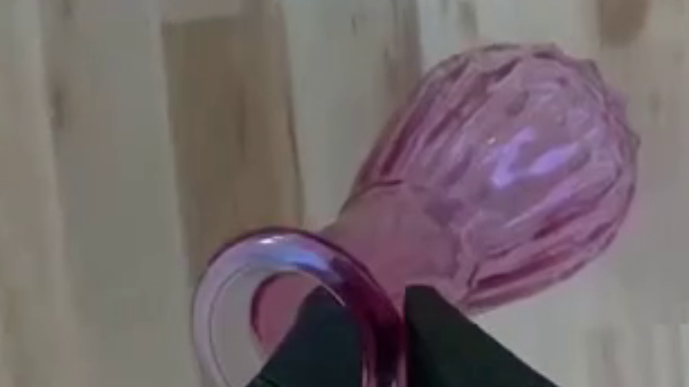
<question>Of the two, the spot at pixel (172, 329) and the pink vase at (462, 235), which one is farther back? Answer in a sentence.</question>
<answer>From the camera's viewpoint, the farther of the spot at pixel (172, 329) and the pink vase at (462, 235) is the spot at pixel (172, 329).</answer>
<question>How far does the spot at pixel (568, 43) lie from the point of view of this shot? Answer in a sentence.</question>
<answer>The depth of the spot at pixel (568, 43) is 24 cm.</answer>
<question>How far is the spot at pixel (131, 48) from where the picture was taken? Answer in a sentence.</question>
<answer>The camera depth at the spot at pixel (131, 48) is 25 cm.</answer>
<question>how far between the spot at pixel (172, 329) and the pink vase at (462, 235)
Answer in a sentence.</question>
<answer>The spot at pixel (172, 329) and the pink vase at (462, 235) sit about 16 cm from each other.</answer>
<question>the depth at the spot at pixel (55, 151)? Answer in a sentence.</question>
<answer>The range from the camera to the spot at pixel (55, 151) is 26 cm.</answer>
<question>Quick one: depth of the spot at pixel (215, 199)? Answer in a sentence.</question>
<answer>The range from the camera to the spot at pixel (215, 199) is 26 cm.</answer>
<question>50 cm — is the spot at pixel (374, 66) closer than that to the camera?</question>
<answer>yep</answer>
